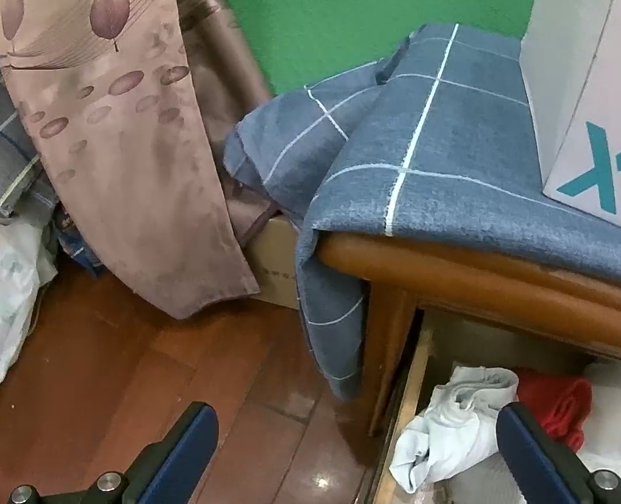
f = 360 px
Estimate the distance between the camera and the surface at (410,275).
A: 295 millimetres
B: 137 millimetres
B
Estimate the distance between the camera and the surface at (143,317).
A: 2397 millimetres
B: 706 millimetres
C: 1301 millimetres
B
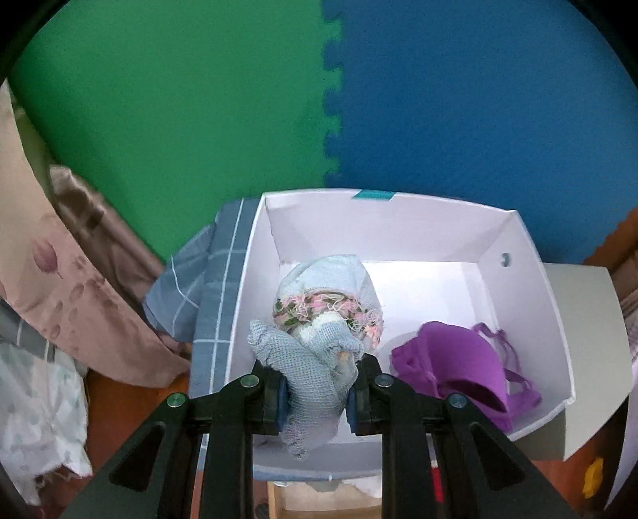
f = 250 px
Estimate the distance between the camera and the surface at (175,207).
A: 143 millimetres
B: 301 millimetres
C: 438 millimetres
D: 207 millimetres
C
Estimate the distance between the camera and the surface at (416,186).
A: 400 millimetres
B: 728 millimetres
A
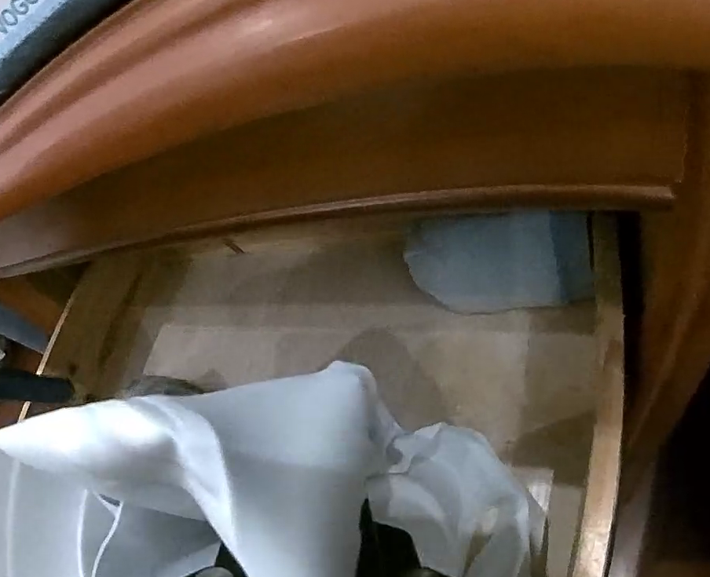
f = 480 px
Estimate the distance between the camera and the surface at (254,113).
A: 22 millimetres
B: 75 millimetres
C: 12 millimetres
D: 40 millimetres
B
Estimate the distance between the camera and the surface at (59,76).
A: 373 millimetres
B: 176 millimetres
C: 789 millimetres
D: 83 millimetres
D
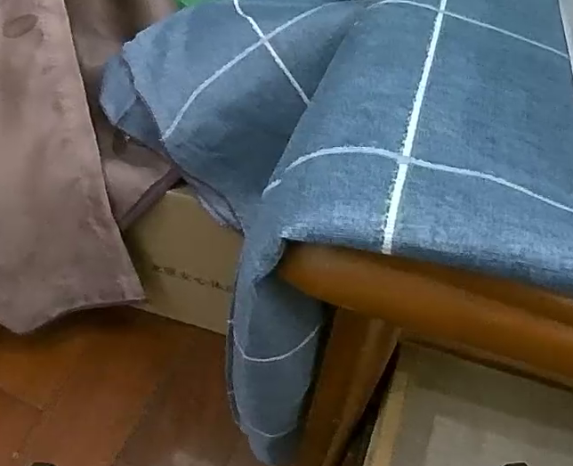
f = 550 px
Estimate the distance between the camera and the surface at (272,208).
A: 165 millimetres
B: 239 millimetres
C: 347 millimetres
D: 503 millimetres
A
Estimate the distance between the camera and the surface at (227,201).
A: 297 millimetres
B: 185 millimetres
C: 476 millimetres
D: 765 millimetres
C
